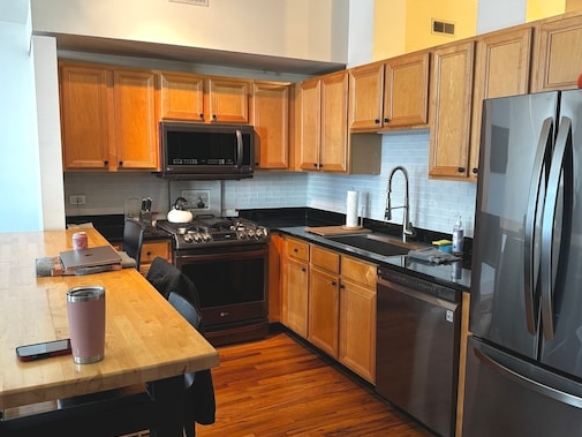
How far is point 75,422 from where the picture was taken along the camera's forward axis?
51.1 inches

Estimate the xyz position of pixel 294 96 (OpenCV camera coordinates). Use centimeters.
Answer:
(3, -106, 428)

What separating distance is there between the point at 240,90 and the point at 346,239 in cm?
152

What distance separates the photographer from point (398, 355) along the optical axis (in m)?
2.75

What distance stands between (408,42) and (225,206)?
2090mm

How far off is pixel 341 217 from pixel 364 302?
1480 mm

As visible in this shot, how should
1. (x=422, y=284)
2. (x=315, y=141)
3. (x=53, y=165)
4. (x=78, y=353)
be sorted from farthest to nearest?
(x=315, y=141) → (x=53, y=165) → (x=422, y=284) → (x=78, y=353)

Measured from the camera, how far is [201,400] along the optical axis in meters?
1.73

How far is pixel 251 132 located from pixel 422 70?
160 centimetres

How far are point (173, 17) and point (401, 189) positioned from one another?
6.66ft

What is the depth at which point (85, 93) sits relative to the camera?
3.54m

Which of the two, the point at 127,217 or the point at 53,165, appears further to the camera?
the point at 127,217

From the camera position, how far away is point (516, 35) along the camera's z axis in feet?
7.76

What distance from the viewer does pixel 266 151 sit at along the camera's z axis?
167 inches

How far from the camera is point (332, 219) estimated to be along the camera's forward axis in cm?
454

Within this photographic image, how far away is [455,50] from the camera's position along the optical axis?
8.87 ft

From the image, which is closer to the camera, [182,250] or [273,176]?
[182,250]

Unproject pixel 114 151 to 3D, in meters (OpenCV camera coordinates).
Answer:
(-1.32, -0.50, 3.69)

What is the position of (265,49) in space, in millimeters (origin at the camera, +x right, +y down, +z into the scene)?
(-191, -1278, 3726)

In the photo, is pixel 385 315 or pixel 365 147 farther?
pixel 365 147

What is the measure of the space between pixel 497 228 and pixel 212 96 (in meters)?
2.62

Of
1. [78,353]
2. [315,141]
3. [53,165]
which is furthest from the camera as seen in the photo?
[315,141]

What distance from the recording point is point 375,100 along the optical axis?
3364 mm
